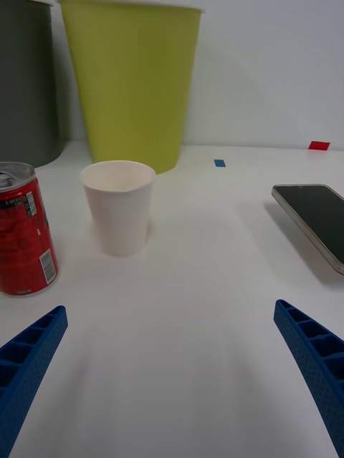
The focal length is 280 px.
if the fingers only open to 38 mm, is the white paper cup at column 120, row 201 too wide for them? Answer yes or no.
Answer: Yes
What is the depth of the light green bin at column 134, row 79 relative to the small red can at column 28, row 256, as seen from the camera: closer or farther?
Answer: farther
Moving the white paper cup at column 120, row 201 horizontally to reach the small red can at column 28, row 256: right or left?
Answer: left
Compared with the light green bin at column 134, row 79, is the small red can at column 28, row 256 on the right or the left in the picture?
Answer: left
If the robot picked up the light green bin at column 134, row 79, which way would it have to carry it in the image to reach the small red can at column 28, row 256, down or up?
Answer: down
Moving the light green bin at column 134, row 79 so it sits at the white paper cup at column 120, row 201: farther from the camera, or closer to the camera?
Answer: closer
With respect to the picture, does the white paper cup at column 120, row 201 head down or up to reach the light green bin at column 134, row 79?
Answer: up
